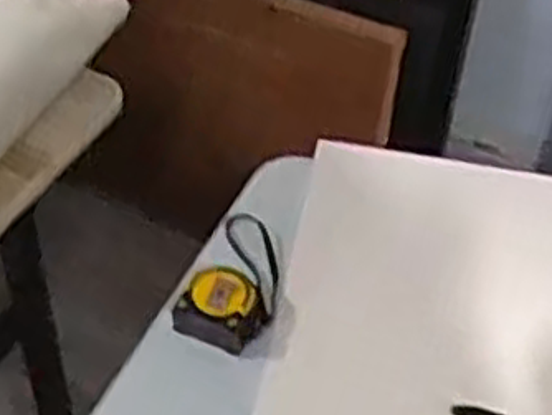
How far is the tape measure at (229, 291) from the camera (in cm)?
93.8
